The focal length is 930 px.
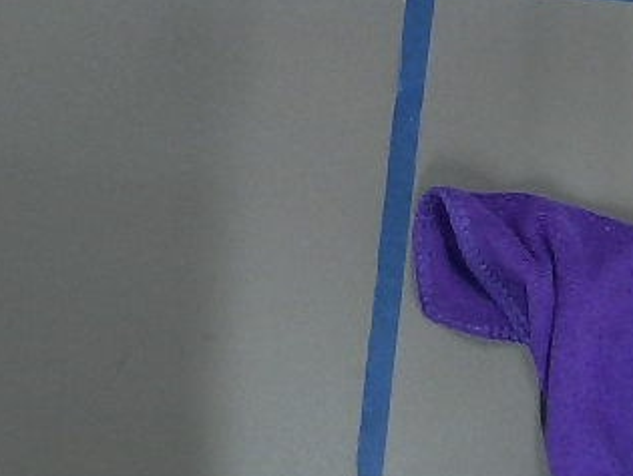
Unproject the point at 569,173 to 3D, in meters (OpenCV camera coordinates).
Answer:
(0.090, -0.023, 0.331)

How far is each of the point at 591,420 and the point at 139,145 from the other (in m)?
0.186

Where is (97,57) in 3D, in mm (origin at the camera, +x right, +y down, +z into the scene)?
(-77, -64, 326)

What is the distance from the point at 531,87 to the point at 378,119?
0.055 m

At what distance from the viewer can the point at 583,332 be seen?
1.044 ft

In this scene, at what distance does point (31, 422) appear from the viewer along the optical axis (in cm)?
33.7

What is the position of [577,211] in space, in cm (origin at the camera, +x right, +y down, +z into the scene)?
(9.0, -0.9, 31.9)

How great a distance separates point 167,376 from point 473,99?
14.7 cm

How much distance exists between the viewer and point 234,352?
335 mm

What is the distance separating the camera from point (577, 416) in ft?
1.063

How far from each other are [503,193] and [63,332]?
0.539ft

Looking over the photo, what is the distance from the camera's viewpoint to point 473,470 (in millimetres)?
341

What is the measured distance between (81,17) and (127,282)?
0.312 feet

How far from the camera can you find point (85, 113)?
32.8cm

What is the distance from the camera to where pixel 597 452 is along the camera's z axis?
32.7cm

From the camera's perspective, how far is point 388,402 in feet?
1.107

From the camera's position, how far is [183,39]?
32.5cm

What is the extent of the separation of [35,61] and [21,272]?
7.5 centimetres
